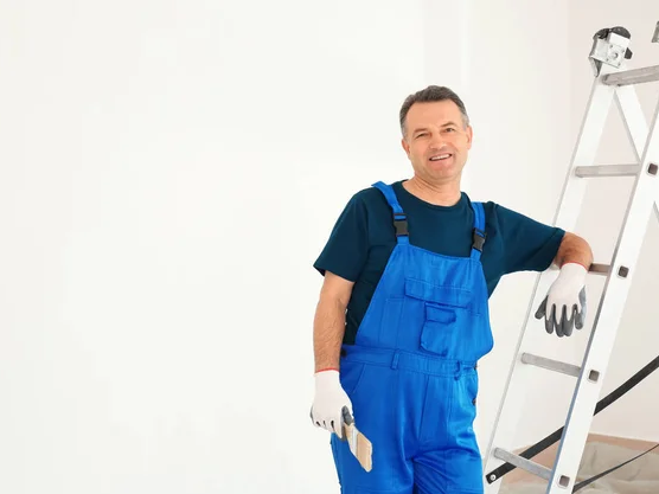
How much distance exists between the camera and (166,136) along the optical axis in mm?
3073

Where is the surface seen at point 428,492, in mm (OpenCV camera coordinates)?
(260, 644, 2288)

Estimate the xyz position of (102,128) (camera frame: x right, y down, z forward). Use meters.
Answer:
(-0.75, -0.39, 2.89)

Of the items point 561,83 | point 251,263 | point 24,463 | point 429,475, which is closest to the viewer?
point 429,475

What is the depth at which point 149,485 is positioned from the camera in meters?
3.01

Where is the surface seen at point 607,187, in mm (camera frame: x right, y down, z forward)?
(1479, -315, 4635)

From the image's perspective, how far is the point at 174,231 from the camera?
3.09 m

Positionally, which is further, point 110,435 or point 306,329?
point 306,329

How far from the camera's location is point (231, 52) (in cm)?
327

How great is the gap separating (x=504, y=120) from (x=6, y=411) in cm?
286

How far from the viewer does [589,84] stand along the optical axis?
185 inches

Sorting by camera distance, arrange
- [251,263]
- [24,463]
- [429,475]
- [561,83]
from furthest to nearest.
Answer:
[561,83] > [251,263] > [24,463] > [429,475]

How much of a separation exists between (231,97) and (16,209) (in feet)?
3.10

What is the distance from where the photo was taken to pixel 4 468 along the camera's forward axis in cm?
266

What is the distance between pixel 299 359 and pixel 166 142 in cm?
102

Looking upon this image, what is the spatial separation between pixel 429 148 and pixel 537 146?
244 centimetres

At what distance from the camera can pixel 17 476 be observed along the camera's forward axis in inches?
106

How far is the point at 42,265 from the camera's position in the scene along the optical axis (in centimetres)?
274

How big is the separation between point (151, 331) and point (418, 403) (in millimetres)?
1149

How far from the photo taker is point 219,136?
3.23m

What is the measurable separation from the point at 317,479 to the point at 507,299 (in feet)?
5.03

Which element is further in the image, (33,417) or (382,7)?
(382,7)

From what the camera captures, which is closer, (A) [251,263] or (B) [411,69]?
(A) [251,263]
